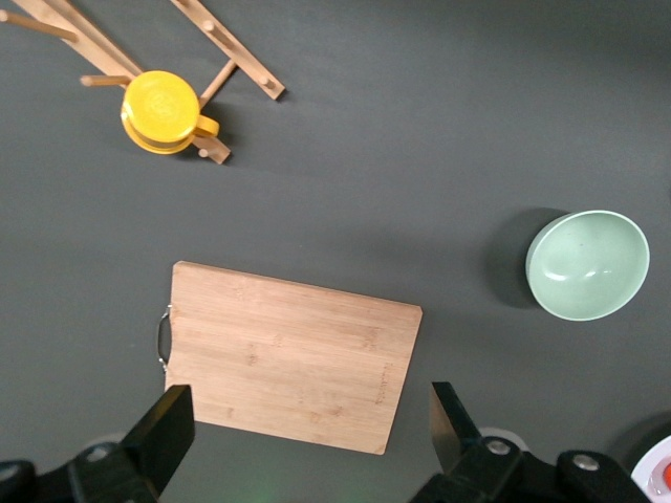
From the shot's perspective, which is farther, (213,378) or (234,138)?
(213,378)

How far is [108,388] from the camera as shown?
597 millimetres

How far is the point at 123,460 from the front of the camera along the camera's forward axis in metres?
0.102

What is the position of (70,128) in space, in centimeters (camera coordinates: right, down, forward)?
(-33.1, -15.8, 49.8)

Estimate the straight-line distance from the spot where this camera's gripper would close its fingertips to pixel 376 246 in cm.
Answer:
37.2

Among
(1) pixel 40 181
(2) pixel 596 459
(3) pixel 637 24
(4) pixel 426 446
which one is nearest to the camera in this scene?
(2) pixel 596 459

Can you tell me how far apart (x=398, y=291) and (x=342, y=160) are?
0.185 metres

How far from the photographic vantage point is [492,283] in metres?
0.532

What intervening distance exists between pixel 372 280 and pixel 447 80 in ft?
0.847

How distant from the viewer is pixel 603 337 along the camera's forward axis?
54.8cm

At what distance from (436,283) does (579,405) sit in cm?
28.3

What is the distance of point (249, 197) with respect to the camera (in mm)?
513

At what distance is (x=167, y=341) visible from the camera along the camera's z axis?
1.872 feet

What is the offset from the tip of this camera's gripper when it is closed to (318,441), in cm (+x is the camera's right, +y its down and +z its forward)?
(-2.0, 21.2, 43.3)

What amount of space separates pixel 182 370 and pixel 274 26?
0.462m

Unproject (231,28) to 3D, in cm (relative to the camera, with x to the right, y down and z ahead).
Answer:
(-12.3, -26.0, 46.1)

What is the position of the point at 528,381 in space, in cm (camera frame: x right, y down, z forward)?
(26.9, 17.8, 57.1)

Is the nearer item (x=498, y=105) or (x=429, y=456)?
(x=498, y=105)

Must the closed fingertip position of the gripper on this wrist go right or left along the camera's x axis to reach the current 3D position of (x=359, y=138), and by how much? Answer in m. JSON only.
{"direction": "right", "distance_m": 0.035}

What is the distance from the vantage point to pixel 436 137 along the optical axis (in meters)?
0.485

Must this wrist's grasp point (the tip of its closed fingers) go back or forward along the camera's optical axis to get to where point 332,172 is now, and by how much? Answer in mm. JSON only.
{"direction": "forward", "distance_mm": 337}

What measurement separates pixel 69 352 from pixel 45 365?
1.78 inches

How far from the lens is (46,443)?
629 millimetres

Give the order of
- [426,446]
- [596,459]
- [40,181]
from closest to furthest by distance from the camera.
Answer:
[596,459] → [40,181] → [426,446]

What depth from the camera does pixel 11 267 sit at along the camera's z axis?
0.550 meters

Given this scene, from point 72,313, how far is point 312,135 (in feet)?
1.371

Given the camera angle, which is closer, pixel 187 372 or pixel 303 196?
pixel 303 196
